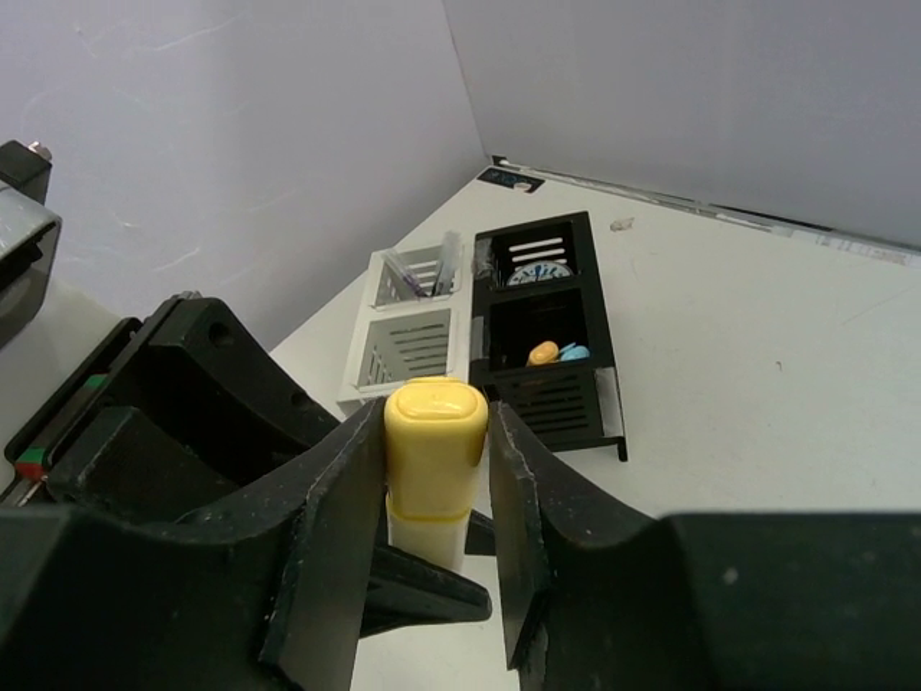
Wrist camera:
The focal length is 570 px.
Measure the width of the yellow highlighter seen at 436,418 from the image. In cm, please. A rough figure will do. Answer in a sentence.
Measured across, the yellow highlighter seen at 436,418 comes to 2 centimetres.
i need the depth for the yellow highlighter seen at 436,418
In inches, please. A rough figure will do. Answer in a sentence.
The camera is separated from the yellow highlighter seen at 436,418 by 5 inches.
